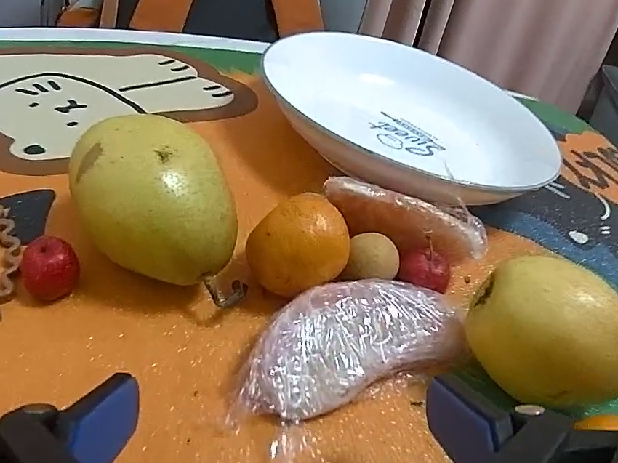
[request] Would turning the camera right reduce the error in centring the fruit at (551, 331)?
[reply] Yes
[request] Along the image's horizontal, which way should someone push the fruit at (551, 331) to move it toward the pear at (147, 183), left or right?
[reply] Left
